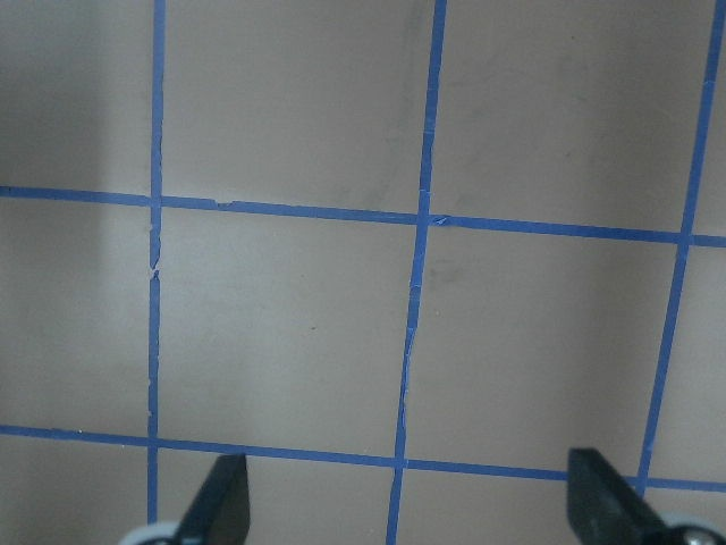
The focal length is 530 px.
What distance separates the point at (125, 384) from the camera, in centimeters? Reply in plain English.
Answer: The point at (125, 384) has a depth from the camera of 51.0 centimeters.
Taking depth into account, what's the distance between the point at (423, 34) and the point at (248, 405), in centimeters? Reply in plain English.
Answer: The estimated distance from the point at (248, 405) to the point at (423, 34) is 37.5 centimeters.
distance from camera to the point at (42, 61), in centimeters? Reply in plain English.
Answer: Along the camera's viewing axis, the point at (42, 61) is 46.3 centimeters out.
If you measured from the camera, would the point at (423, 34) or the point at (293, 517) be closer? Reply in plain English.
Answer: Of the two, the point at (423, 34) and the point at (293, 517), the one nearest the camera is the point at (423, 34).
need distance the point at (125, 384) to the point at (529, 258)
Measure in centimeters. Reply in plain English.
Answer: Straight-line distance, the point at (125, 384) to the point at (529, 258): 40.2 centimeters.
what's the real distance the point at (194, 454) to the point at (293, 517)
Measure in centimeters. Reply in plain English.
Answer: The Euclidean distance from the point at (194, 454) to the point at (293, 517) measures 11.7 centimeters.
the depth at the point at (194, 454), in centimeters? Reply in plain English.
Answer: The point at (194, 454) is at a depth of 52.1 centimeters.
